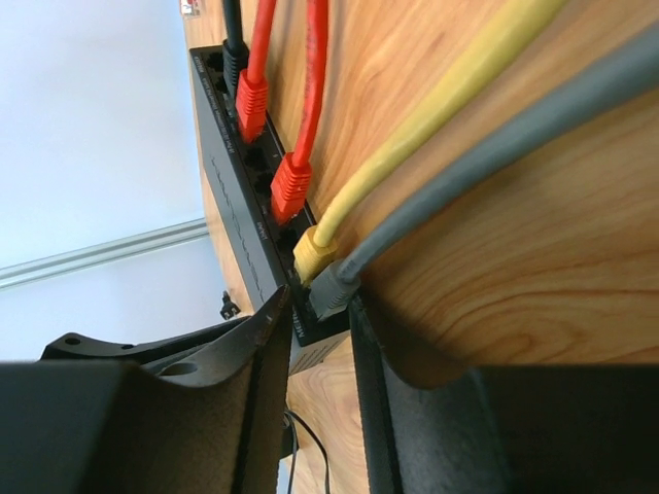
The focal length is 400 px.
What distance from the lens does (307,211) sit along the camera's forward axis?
0.17 m

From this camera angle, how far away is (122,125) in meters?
0.46

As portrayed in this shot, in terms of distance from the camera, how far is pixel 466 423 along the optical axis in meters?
0.04

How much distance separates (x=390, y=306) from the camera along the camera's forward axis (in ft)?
0.42

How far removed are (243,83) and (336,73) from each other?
0.179 feet

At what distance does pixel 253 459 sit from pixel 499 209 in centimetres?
6.3

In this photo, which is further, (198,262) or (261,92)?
(198,262)

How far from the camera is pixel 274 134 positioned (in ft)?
0.60

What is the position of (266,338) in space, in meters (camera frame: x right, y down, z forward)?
(-0.014, 0.022, 0.096)

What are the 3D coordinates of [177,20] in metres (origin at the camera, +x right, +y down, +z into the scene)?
(-0.136, -0.209, 0.366)

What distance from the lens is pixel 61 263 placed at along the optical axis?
0.72 meters

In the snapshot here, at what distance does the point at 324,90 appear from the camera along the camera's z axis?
128 mm

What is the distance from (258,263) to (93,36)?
309 mm

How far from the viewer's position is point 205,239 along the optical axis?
822 millimetres

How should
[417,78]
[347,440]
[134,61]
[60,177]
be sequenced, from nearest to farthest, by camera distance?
[417,78] → [347,440] → [134,61] → [60,177]

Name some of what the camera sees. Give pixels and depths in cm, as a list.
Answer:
- grey plug (333, 290): 12.9 cm
- yellow plug (309, 253): 13.3 cm

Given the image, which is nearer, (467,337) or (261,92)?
(467,337)
